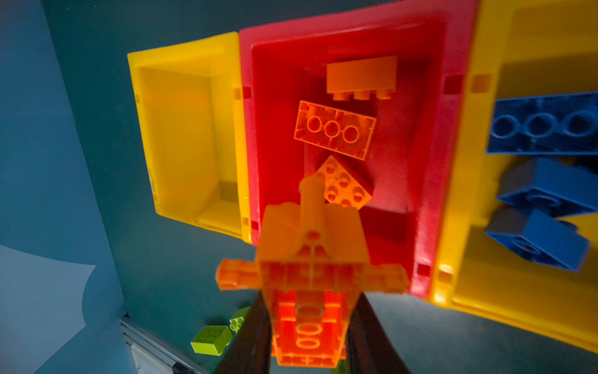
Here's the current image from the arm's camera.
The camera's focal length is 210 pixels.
Q1. Let me know the depth of the spot at (212, 82). (in m) No need to be exact.
A1. about 0.23 m

Q2. The spot at (180, 325) — depth in m? No need to be exact.
A2. about 0.42 m

Q3. Camera distance of the spot at (395, 170) in m? No need to be exact.
A3. about 0.18 m

Q4. Which is closer: the spot at (108, 94), the spot at (139, 95)?
A4. the spot at (139, 95)

Q5. Depth to the spot at (166, 149), please. (in m) No need to be exact.
A5. about 0.20 m

Q6. How far from the camera would you say the spot at (324, 151) is in m? No need to be exact.
A6. about 0.20 m

Q7. Estimate how far the spot at (139, 95) lies from the spot at (212, 82) in the physical scene. (in m) No need to be exact.
A7. about 0.07 m

